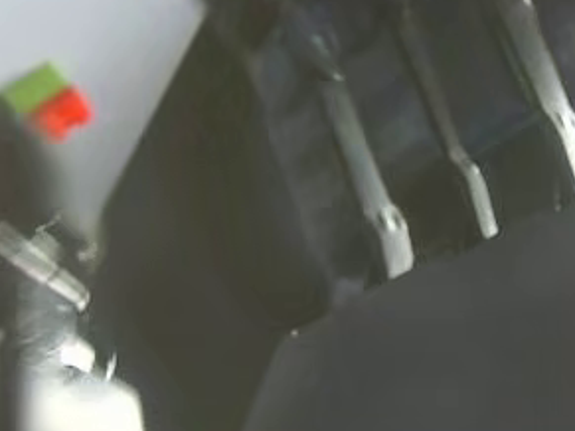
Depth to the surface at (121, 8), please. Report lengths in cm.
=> 42.9 centimeters
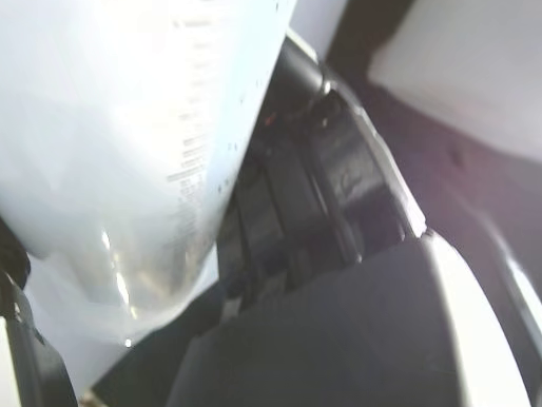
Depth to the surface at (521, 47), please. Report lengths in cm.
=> 40.4 centimeters
